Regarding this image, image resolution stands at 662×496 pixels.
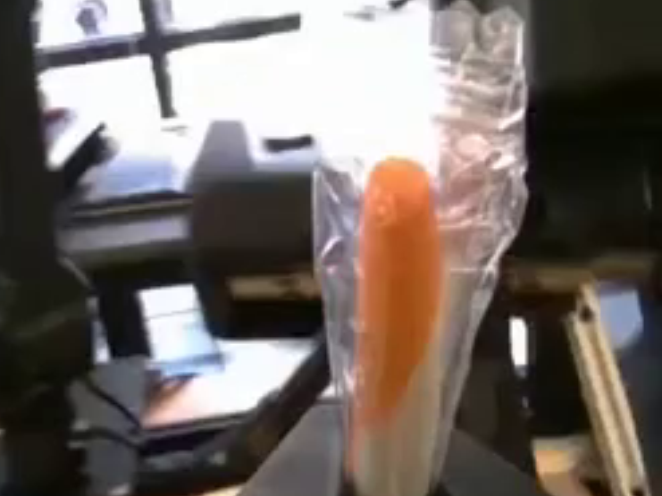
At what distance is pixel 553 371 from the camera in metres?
0.597

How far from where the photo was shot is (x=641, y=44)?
0.562 feet

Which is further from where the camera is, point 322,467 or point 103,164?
point 103,164

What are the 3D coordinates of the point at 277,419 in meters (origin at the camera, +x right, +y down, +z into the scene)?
(-0.037, 0.116, 0.579)

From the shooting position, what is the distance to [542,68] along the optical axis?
0.172m

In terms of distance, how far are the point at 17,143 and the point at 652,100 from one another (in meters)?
0.391

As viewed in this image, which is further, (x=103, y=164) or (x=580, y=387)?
(x=103, y=164)

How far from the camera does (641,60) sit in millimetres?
171

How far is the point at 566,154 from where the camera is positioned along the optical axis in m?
0.209

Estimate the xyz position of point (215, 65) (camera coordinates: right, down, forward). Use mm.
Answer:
(-427, -665, 3206)

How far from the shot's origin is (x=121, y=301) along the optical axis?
0.916 metres

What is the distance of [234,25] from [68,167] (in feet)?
7.148

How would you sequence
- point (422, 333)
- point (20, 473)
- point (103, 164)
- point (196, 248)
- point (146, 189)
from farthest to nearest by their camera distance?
1. point (103, 164)
2. point (146, 189)
3. point (20, 473)
4. point (196, 248)
5. point (422, 333)

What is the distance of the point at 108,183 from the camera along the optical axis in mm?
1069

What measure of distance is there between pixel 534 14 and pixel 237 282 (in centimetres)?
9.0

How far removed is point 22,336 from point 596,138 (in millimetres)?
411

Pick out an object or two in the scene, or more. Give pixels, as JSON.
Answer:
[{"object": "orange handle", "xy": [395, 290]}]

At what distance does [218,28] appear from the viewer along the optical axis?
10.352ft
